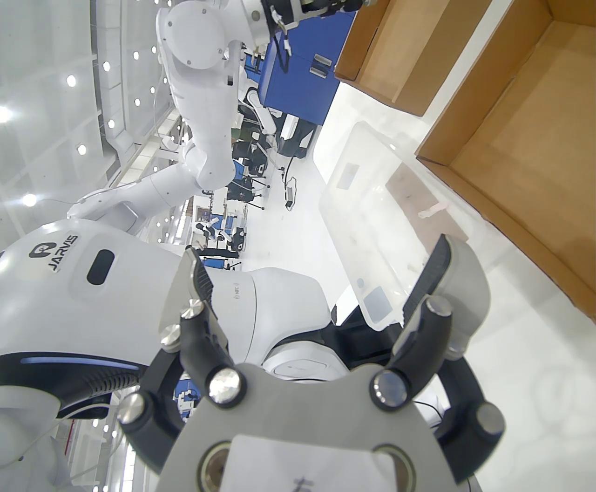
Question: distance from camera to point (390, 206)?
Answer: about 17.0 inches

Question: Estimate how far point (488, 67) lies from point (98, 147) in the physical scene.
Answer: about 219.3 inches

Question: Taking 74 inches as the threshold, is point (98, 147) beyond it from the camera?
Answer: yes

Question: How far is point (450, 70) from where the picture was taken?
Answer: about 13.5 inches

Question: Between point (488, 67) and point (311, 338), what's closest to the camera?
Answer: point (488, 67)

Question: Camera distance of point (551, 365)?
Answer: about 8.1 inches

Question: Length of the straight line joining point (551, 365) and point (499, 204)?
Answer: about 7.0 inches

